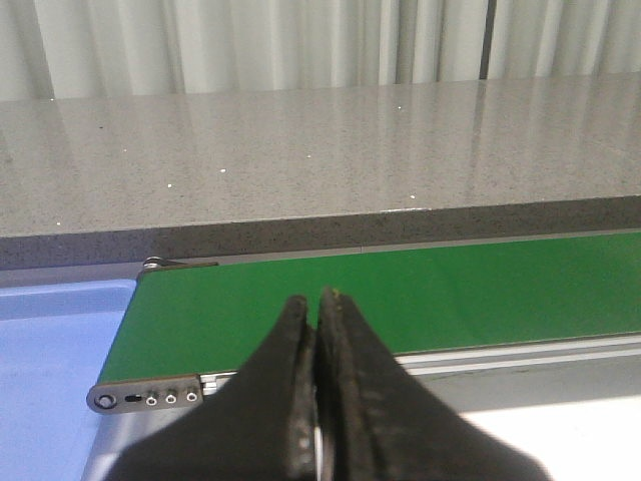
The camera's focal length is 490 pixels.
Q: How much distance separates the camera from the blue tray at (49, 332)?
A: 0.520 m
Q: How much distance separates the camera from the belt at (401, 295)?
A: 0.442 m
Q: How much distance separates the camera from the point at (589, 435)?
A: 0.390 m
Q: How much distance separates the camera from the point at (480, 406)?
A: 0.419 m
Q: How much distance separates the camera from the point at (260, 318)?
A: 0.423 m
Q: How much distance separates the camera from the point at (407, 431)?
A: 0.065 m
